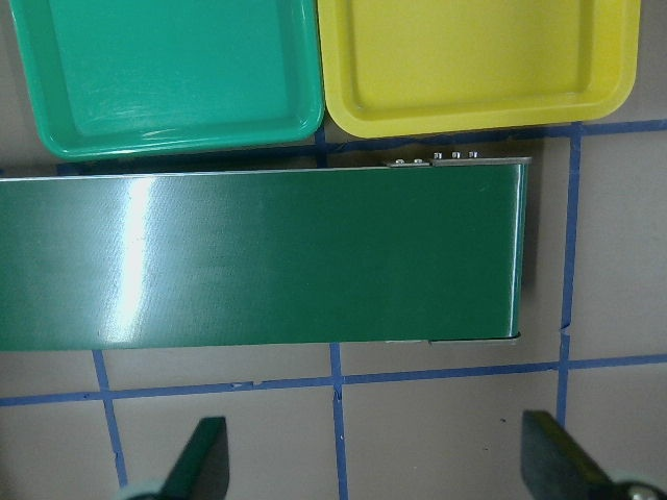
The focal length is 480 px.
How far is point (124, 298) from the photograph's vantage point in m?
0.41

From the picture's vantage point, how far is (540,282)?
484 millimetres

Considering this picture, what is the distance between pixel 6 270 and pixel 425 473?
1.516ft

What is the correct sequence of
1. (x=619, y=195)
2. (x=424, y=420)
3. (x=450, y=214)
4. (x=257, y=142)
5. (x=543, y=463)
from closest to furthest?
(x=543, y=463), (x=450, y=214), (x=257, y=142), (x=619, y=195), (x=424, y=420)

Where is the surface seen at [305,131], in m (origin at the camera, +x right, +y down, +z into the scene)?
(-0.026, -0.103, 0.423)

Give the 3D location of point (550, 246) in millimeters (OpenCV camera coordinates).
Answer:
(211, -4, 475)

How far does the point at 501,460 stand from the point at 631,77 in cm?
40.6

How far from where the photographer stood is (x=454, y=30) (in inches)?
16.76

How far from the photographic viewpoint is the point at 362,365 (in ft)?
1.66

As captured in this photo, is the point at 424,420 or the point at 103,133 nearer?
the point at 103,133

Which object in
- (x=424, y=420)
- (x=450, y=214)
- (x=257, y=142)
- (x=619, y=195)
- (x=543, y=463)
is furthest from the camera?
(x=424, y=420)

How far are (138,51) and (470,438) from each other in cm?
50.8

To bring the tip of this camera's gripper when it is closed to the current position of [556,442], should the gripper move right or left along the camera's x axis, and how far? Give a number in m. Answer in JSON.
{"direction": "right", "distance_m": 0.045}

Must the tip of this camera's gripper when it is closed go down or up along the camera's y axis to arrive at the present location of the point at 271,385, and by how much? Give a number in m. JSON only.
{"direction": "down", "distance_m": 0.086}

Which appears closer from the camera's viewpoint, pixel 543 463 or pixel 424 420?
pixel 543 463

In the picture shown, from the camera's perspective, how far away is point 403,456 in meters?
0.53

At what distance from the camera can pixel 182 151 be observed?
16.84 inches

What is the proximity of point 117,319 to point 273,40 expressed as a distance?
10.97 inches

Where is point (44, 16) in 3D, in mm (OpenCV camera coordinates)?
(-251, -202, 414)

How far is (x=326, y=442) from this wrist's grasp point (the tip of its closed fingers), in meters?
0.40

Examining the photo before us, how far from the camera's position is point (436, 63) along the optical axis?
17.03 inches

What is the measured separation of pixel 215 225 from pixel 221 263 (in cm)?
3.2

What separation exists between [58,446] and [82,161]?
31.5 cm

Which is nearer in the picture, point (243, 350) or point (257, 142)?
point (257, 142)

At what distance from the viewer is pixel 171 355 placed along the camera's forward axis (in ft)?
1.65

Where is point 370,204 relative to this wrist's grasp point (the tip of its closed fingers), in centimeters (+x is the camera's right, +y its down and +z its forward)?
(1.7, -9.5, 23.4)

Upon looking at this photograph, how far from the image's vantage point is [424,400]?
1.694 feet
